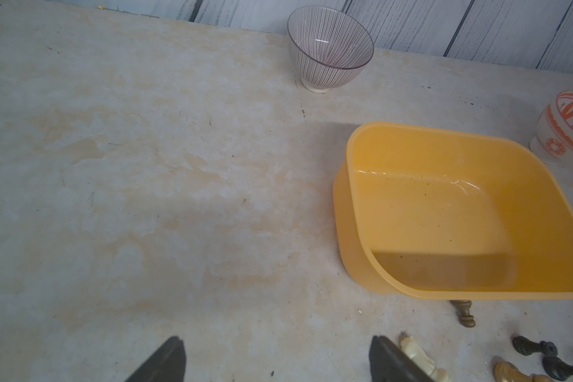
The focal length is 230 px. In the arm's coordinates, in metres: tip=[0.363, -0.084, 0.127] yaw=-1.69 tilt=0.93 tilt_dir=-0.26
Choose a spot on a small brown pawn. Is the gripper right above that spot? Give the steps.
Small brown pawn: pixel (459, 307)
Where the gripper would land: (246, 336)
Gap right in the image: about 0.220 m
Gap up in the image: about 0.022 m
Image right, in the arm's axes = (cos(yaw), sin(yaw)) = (cos(-1.69), sin(-1.69)) = (-0.119, -0.993)
Image up, in the arm's axes = (-sin(yaw), cos(yaw)) = (0.993, -0.119)
Move = gap right * image right + gap up * image up = 0.220 * (-0.119, -0.993) + 0.022 * (0.993, -0.119) = (-0.004, -0.221) m
New position = tip + move = (0.363, -0.084) + (-0.004, -0.221) = (0.359, -0.305) m
Length of the move = sqrt((-0.004)^2 + (-0.221)^2) = 0.221 m
Lined up (within 0.02 m)? 0.221 >= 0.02, so no
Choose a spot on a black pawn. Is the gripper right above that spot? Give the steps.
Black pawn: pixel (525, 346)
Where the gripper would land: (246, 336)
Gap right in the image: about 0.281 m
Gap up in the image: about -0.013 m
Image right, in the arm's axes = (cos(yaw), sin(yaw)) = (cos(-1.69), sin(-1.69)) = (-0.119, -0.993)
Image up, in the arm's axes = (-sin(yaw), cos(yaw)) = (0.993, -0.119)
Move = gap right * image right + gap up * image up = 0.281 * (-0.119, -0.993) + (-0.013) * (0.993, -0.119) = (-0.046, -0.277) m
New position = tip + move = (0.363, -0.084) + (-0.046, -0.277) = (0.317, -0.361) m
Length of the move = sqrt((-0.046)^2 + (-0.277)^2) = 0.281 m
Lined up (within 0.02 m)? 0.281 >= 0.02, so no
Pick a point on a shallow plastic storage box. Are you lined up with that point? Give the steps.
Shallow plastic storage box: pixel (457, 222)
Where the gripper would land: (246, 336)
Gap right in the image: about 0.252 m
Gap up in the image: about 0.114 m
Image right, in the arm's axes = (cos(yaw), sin(yaw)) = (cos(-1.69), sin(-1.69)) = (-0.119, -0.993)
Image up, in the arm's axes = (-sin(yaw), cos(yaw)) = (0.993, -0.119)
Move = gap right * image right + gap up * image up = 0.252 * (-0.119, -0.993) + 0.114 * (0.993, -0.119) = (0.083, -0.264) m
New position = tip + move = (0.363, -0.084) + (0.083, -0.264) = (0.446, -0.348) m
Length of the move = sqrt(0.083^2 + (-0.264)^2) = 0.277 m
Lined up (within 0.02 m)? 0.277 >= 0.02, so no
